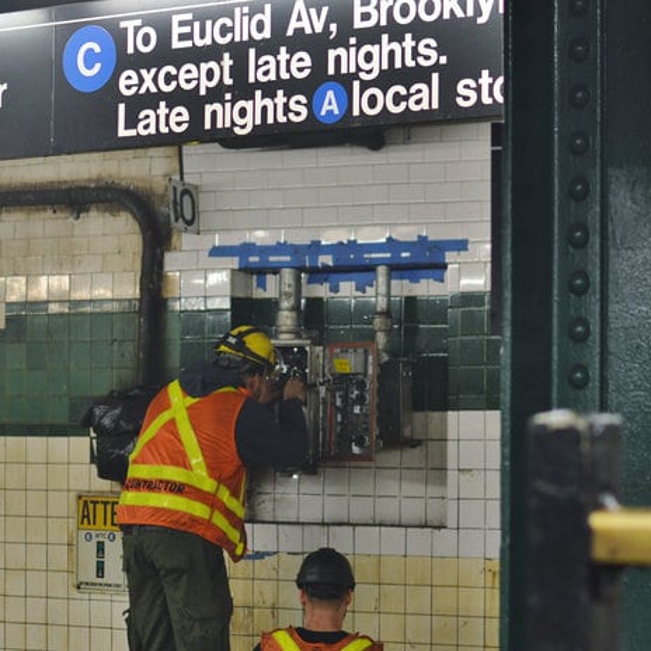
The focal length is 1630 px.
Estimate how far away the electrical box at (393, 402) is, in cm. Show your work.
Opposite edges: (391, 357), (397, 448)
Actual size: about 37.8 cm
Size in the image = sqrt((397 - 391)^2 + (448 - 357)^2) = 91 px
Distance from the camera = focal length * actual size / size in the image = 1630 * 37.8 / 91 = 677.1 cm
